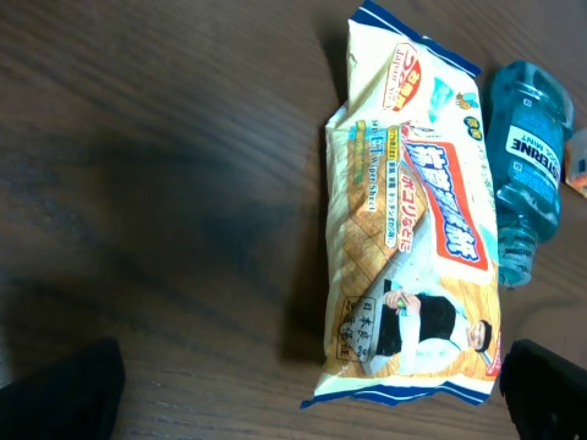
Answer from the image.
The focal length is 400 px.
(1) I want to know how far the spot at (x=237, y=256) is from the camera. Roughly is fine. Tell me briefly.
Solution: The distance between the lens and the spot at (x=237, y=256) is 19 cm.
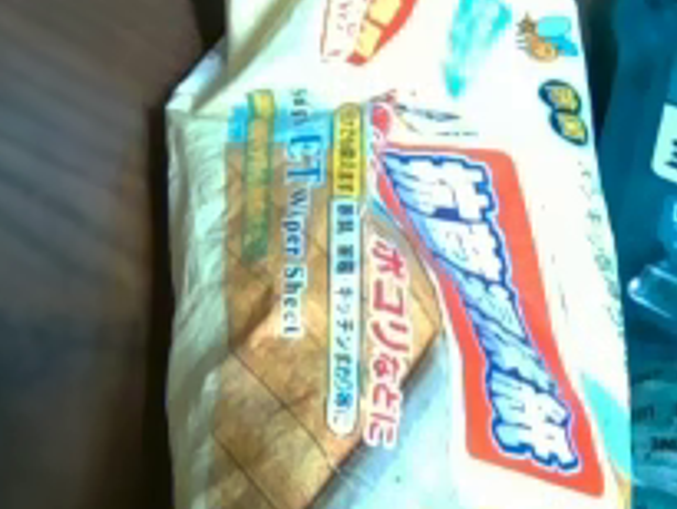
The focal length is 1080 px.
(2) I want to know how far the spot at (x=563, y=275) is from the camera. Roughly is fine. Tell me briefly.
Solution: The distance between the lens and the spot at (x=563, y=275) is 24 cm.
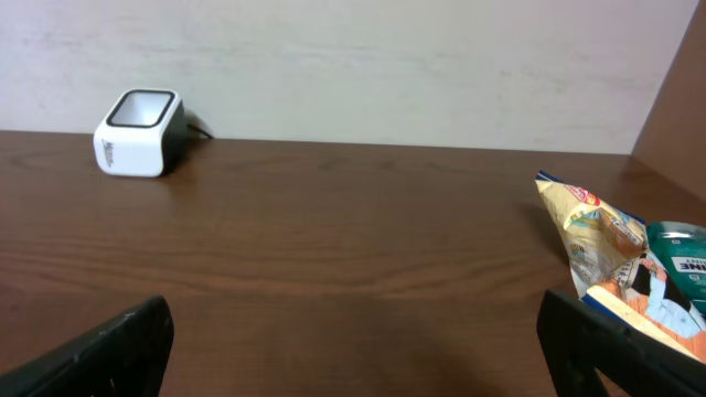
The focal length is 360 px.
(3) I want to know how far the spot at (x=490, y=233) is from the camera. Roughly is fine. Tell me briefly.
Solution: The distance between the lens and the spot at (x=490, y=233) is 42 cm.
